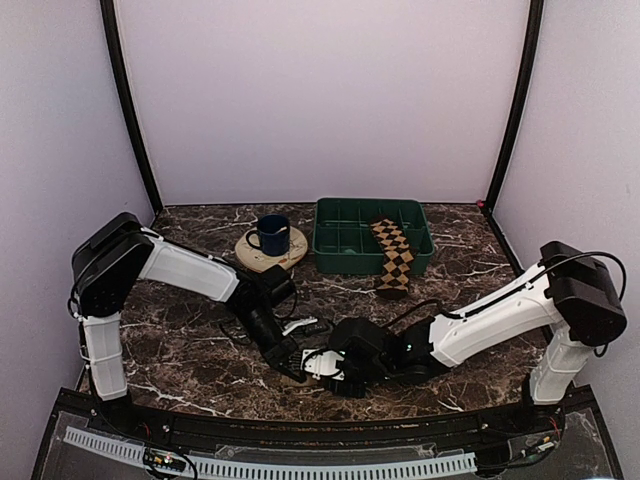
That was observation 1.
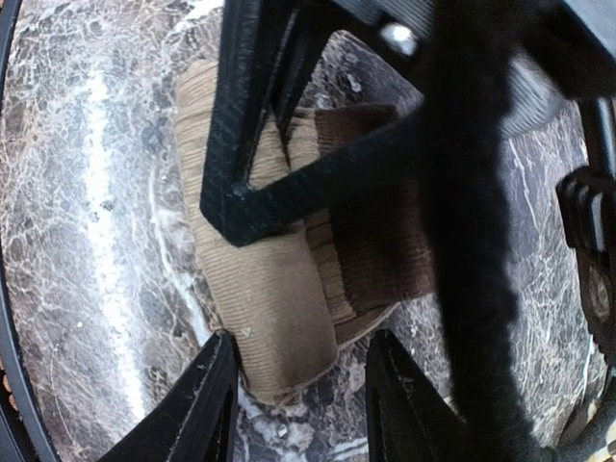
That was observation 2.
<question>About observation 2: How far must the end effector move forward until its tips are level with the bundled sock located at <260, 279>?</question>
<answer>Approx. 13 mm.</answer>
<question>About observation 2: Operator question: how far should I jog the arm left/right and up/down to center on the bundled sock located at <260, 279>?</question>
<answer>Left 11 mm, up 36 mm.</answer>
